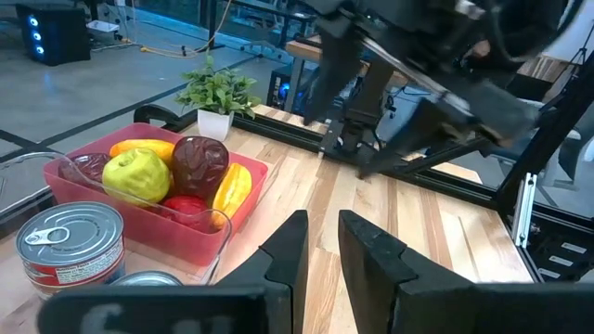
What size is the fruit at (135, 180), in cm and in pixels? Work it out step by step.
True span ~ 7.1 cm
Edge pixels: (135, 148), (135, 204)
Span in the image = 204 - 148 = 56 px
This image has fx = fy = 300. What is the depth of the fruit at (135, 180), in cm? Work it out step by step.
Distance = focal length * true span / span in the image = 300 * 7.1 / 56 = 38.0 cm
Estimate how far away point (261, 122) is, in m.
0.769
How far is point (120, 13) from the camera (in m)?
4.073
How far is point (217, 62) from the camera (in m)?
3.819
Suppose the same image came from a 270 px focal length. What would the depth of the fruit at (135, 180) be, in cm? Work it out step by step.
Distance = focal length * true span / span in the image = 270 * 7.1 / 56 = 34.2 cm
